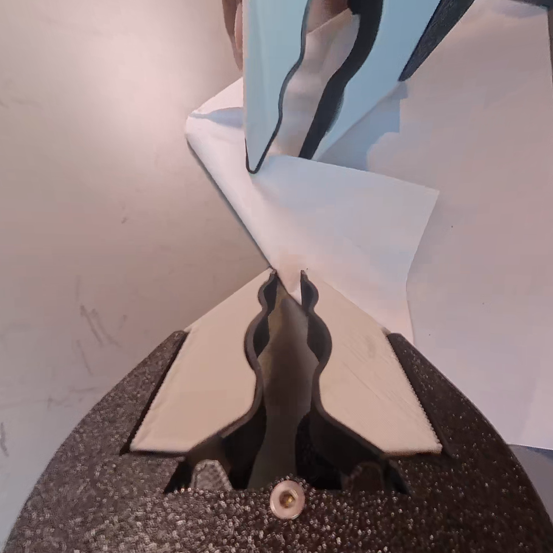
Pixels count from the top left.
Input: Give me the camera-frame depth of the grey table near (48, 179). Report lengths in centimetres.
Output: The camera is 17.0 cm from the grey table near (48, 179).
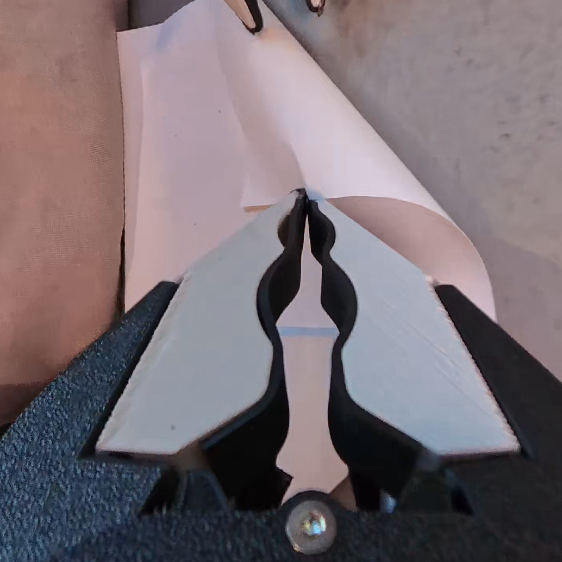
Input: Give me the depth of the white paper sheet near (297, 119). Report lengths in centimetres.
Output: The camera is 16.7 cm from the white paper sheet near (297, 119).
